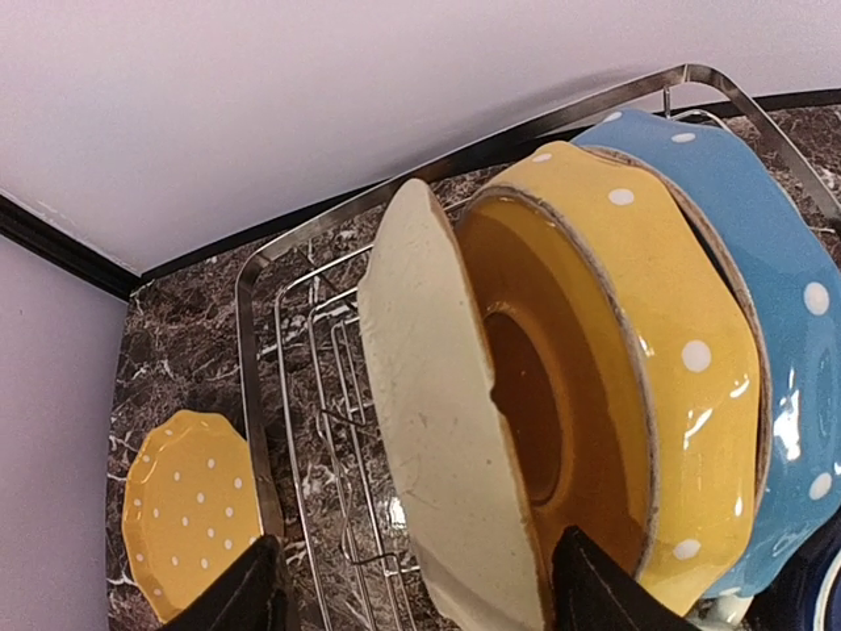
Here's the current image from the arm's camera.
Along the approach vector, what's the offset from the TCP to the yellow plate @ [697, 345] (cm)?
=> Roughly 1.2cm.
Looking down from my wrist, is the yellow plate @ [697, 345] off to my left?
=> No.
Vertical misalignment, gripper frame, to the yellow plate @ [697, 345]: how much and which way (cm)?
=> 4.7cm up.
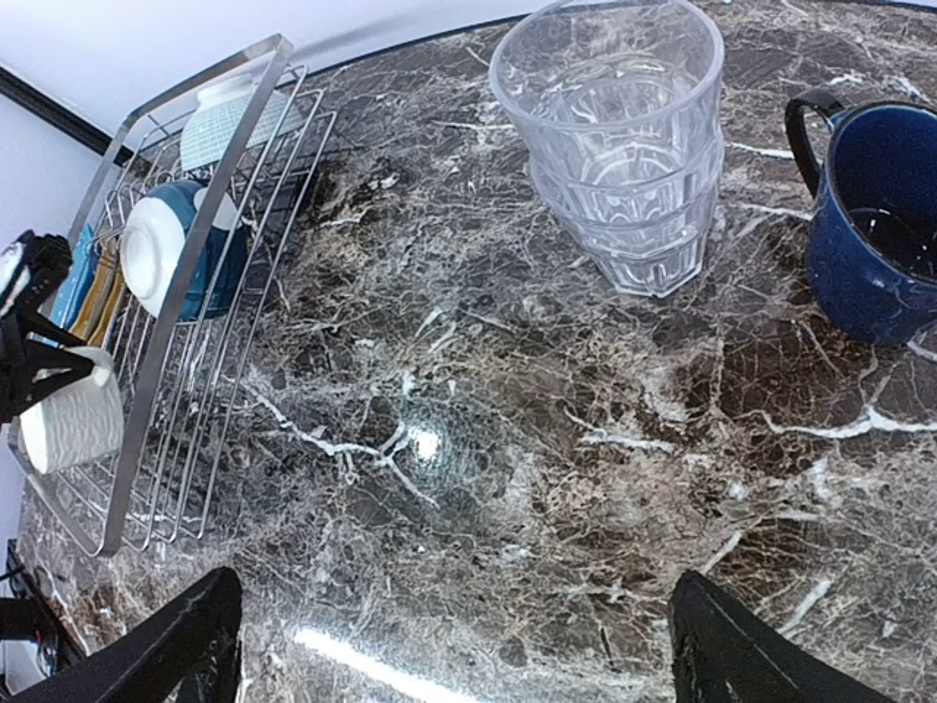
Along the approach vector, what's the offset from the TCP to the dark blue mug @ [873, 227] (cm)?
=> Roughly 14.5cm.
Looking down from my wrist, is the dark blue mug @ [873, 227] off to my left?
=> No.
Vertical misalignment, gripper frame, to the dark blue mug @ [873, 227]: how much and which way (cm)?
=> 6.2cm up.
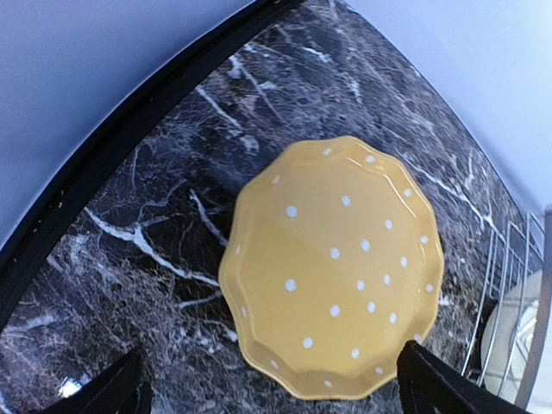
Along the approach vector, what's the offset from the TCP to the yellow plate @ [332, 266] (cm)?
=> Roughly 11.0cm.
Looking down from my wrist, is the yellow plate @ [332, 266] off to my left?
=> No.
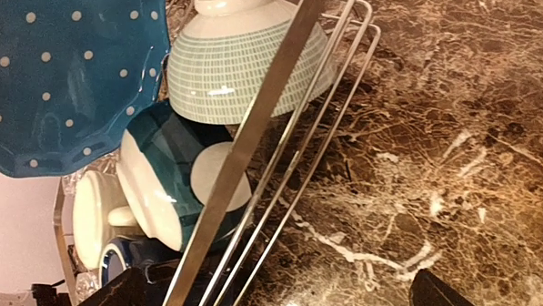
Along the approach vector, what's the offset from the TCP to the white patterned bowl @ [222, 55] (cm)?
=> Roughly 9.2cm.
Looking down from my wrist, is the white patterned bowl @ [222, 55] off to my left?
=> Yes.
